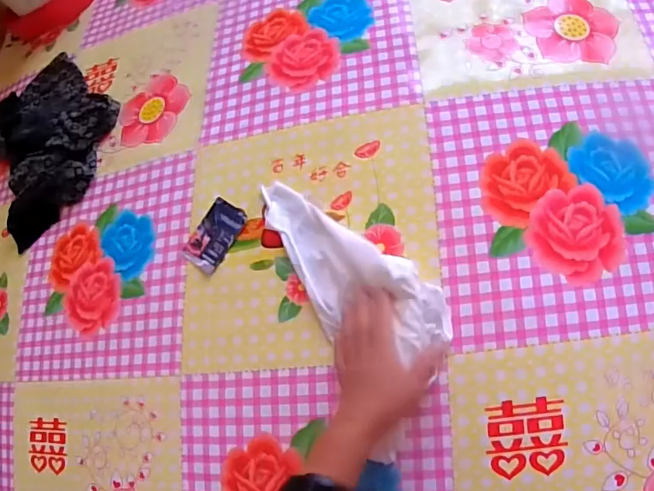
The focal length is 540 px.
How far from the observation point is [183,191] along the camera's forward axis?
2.298 ft

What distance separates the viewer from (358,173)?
624 mm

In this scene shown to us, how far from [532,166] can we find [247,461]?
1.492 feet

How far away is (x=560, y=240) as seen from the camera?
528 mm

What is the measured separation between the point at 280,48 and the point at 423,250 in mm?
384

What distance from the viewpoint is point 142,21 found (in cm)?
89.1

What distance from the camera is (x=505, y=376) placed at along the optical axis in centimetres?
49.7

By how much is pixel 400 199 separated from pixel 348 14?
12.58 inches

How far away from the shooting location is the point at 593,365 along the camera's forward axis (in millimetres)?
474

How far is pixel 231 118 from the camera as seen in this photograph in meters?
0.719

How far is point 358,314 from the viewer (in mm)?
541

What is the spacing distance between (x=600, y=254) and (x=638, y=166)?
123 millimetres

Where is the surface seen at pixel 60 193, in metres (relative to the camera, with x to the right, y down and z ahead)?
(-0.416, -0.088, 0.756)

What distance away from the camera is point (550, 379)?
0.482 meters

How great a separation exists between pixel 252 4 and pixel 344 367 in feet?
1.986

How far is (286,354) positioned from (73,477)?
0.350 m

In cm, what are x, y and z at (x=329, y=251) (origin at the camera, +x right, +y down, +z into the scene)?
(0.2, 0.6, 58.3)

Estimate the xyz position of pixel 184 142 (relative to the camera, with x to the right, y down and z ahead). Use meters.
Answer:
(-0.203, -0.149, 0.735)
